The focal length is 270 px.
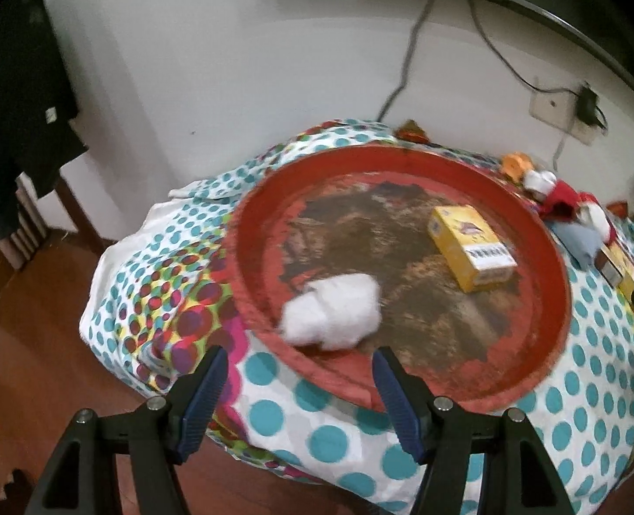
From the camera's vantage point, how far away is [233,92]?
0.48 metres

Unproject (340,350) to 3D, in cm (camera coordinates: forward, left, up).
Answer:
(17.6, -1.7, -6.3)

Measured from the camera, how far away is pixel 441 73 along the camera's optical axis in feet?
1.15

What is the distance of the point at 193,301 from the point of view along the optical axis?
0.687 ft

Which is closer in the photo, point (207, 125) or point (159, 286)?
point (159, 286)

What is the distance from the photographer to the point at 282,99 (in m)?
0.47

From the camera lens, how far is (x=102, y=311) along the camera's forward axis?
1.114 feet

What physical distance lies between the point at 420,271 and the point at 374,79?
37.5cm

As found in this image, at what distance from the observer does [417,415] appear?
0.219 ft

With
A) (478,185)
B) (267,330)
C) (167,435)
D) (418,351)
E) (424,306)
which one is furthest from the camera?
(478,185)

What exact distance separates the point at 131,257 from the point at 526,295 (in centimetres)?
62.6

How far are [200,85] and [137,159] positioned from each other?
37.9 centimetres

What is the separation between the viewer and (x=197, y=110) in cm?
52.9

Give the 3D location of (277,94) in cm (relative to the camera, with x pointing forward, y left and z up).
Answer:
(46.7, 7.3, 33.1)

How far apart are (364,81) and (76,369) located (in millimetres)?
1398

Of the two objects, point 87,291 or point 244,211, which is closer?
point 244,211

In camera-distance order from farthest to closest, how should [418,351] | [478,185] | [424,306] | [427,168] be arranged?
[427,168] → [478,185] → [424,306] → [418,351]

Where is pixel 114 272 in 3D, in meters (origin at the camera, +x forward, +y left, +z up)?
(0.412, 0.390, -0.023)

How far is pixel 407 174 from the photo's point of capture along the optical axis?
1.124 feet

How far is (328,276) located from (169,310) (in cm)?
23.9

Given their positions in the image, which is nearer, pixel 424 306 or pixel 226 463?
pixel 424 306

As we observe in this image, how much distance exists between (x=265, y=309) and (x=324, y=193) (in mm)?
172

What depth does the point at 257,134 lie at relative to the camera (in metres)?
0.55
